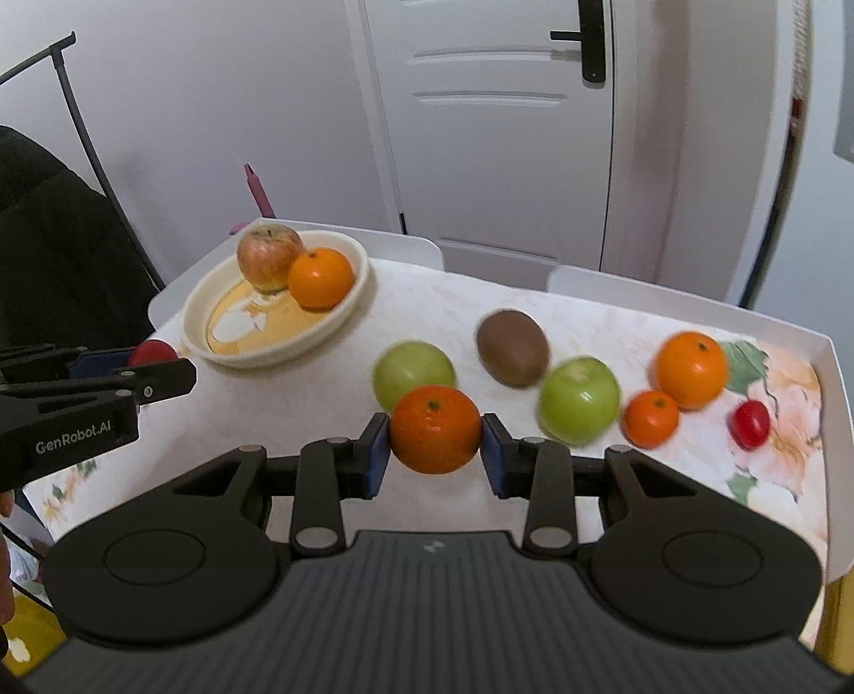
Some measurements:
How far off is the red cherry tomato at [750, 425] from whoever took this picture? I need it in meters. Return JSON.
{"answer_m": 0.200}
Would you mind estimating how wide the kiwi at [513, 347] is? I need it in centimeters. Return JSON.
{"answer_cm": 5.2}
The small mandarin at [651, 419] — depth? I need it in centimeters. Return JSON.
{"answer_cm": 21.5}
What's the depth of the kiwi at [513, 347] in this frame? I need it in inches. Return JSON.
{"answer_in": 10.7}
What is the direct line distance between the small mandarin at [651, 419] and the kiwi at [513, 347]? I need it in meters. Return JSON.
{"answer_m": 0.107}
